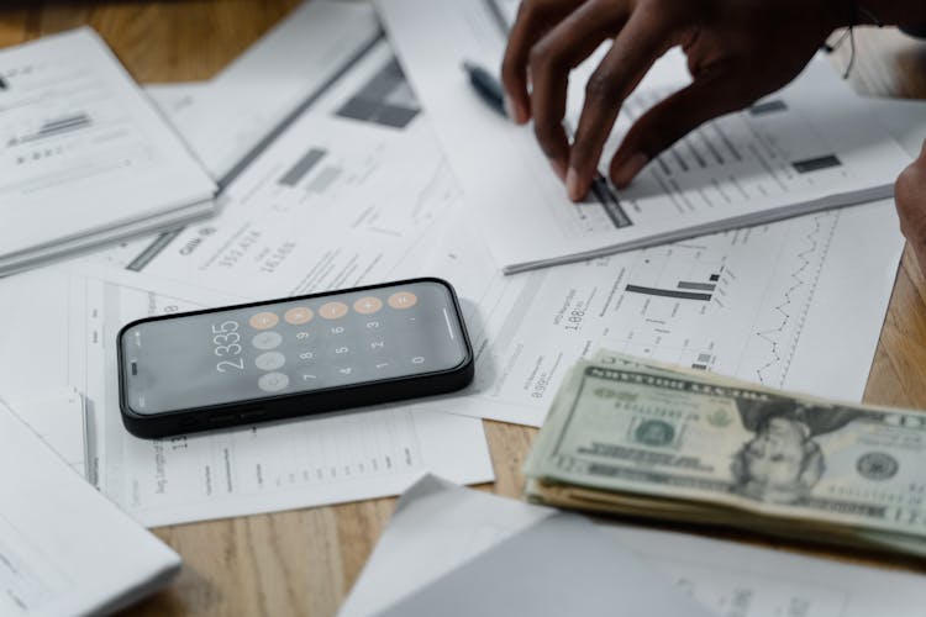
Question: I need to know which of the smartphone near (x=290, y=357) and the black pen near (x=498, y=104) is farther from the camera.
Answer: The black pen.

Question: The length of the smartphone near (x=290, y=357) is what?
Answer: 13.5 cm.

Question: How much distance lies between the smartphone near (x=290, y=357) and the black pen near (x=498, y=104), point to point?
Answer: 21.7 cm.

